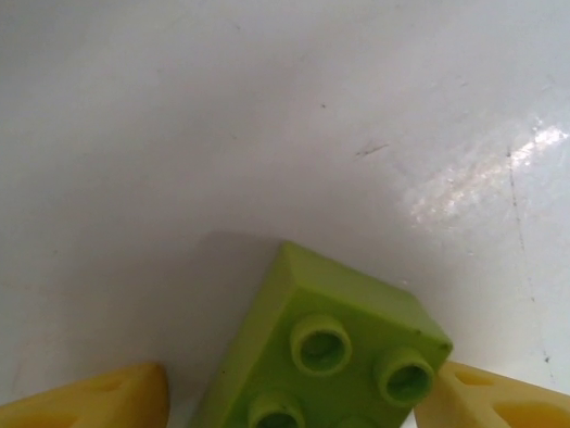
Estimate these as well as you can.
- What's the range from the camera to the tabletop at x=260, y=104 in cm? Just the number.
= 7.5
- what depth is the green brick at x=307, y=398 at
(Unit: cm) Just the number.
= 6.8
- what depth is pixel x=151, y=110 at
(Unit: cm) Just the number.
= 7.3
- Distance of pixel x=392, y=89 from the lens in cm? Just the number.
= 7.7
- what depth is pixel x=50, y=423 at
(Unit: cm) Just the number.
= 7.1
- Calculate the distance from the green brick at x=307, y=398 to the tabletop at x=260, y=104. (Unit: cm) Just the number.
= 5.0
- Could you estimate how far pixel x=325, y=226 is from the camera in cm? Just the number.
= 8.3
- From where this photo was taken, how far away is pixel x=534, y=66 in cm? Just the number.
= 7.9
